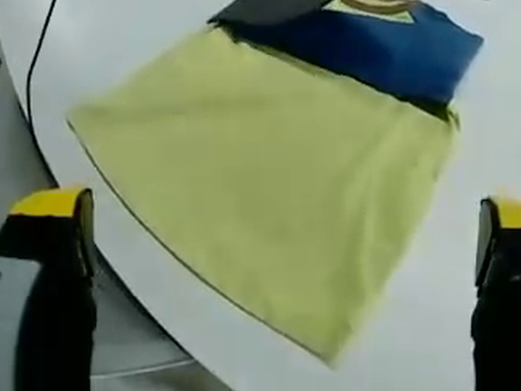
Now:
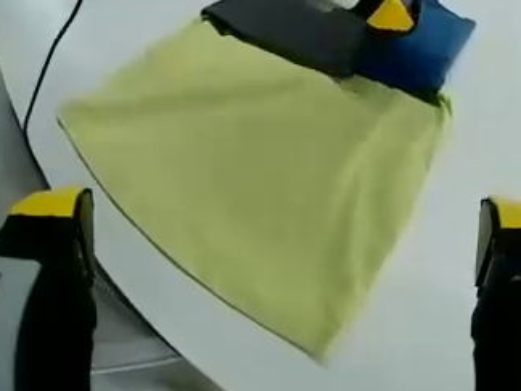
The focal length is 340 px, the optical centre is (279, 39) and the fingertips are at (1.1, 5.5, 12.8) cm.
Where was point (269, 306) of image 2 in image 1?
[280, 310]
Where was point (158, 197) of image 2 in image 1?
[169, 200]
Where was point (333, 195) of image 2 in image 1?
[344, 202]
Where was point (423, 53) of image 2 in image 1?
[431, 67]
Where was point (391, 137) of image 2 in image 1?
[401, 149]
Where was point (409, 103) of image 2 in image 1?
[418, 117]
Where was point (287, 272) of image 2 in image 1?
[298, 277]
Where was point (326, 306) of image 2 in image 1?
[337, 311]
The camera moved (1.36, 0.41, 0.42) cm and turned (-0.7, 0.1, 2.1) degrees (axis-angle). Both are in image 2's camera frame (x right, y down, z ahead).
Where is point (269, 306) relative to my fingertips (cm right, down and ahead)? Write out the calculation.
Same point in image 1: (280, 310)
Lens distortion: too large to triangulate
Estimated depth ≈ 16.9 cm
Right of the camera ≈ -0.7 cm
Down from the camera ≈ 17.2 cm
From the fingertips = (right, down, depth) - fingertips = (-0.7, 17.2, 16.9) - (1.1, 5.5, 12.8) = (-1.8, 11.7, 4.1) cm
Between the fingers? no
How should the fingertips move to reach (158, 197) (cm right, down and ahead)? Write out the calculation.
Same point in image 1: (169, 200)
Lens distortion: too large to triangulate
Estimated depth ≈ 24.5 cm
Right of the camera ≈ -10.0 cm
Down from the camera ≈ 12.9 cm
From the fingertips = (right, down, depth) - fingertips = (-10.0, 12.9, 24.5) - (1.1, 5.5, 12.8) = (-11.1, 7.4, 11.7) cm
Between the fingers? no
